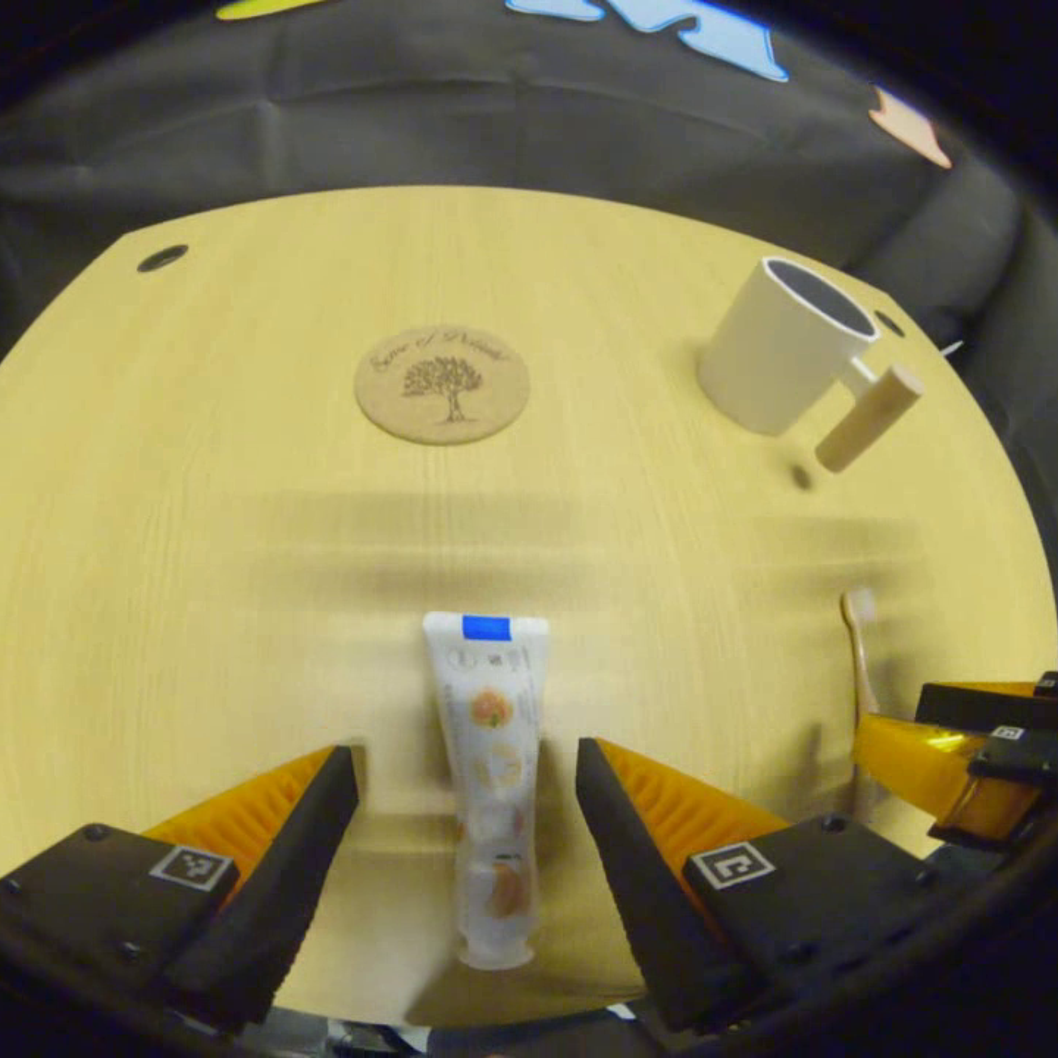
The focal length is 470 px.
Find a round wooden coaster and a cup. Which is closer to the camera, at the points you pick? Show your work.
Round wooden coaster: pixel (440, 376), depth ≈ 25.9 cm
Cup: pixel (798, 332), depth ≈ 18.7 cm
Comparison: 18.7 < 25.9
Closer to the camera: cup
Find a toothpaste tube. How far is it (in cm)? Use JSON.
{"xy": [498, 857], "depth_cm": 12.8}
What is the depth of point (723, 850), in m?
0.07
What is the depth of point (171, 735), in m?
0.16
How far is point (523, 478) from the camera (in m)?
0.23
